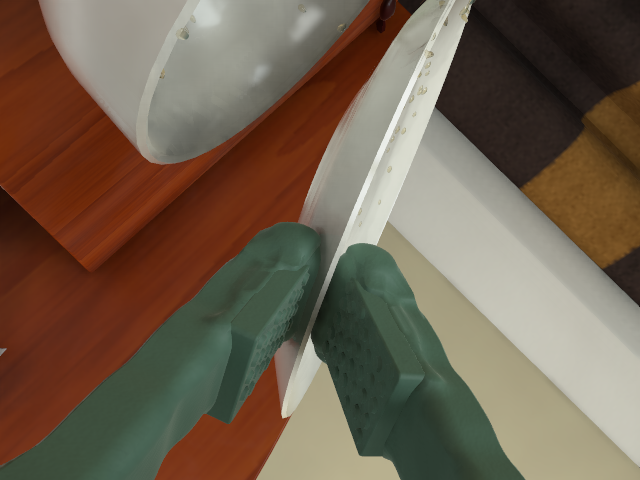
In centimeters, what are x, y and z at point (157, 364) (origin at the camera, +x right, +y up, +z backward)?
(-2.5, -1.9, -8.4)

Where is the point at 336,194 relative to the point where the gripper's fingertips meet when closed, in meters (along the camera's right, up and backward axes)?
(0.004, 0.020, 0.012)

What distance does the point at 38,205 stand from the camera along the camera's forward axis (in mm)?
271

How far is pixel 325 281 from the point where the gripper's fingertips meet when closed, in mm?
17

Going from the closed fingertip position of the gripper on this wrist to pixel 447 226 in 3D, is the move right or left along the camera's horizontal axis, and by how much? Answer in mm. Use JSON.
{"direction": "right", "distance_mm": 150}

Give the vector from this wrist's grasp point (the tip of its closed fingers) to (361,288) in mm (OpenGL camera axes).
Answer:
(9, 0, 18)

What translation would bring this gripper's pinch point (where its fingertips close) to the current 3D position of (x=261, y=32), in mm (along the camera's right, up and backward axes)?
(-19, 82, -56)

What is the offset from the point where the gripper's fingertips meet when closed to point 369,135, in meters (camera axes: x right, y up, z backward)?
(0.011, 0.033, 0.016)

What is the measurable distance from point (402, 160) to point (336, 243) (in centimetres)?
14.4

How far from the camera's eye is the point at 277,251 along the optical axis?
0.383ft

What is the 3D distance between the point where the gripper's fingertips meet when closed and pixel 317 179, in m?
0.032

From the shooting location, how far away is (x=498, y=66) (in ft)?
2.088

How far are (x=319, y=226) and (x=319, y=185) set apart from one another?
0.018m

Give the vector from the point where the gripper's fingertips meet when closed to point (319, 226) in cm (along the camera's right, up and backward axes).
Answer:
(0.1, 1.3, 0.9)

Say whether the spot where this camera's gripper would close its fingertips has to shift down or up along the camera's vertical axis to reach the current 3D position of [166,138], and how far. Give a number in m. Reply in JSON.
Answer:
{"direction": "up", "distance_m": 0.039}

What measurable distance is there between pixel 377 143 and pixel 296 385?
4.30 inches

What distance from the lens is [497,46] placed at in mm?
644

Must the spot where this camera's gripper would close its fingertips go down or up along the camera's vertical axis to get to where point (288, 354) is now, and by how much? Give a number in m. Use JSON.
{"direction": "down", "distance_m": 0.018}

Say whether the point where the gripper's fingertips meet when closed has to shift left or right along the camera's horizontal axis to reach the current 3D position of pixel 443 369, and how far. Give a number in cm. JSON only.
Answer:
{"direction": "right", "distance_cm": 2.4}

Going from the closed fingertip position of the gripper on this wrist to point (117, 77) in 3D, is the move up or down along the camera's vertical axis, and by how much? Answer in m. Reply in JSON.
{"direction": "up", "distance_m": 0.042}
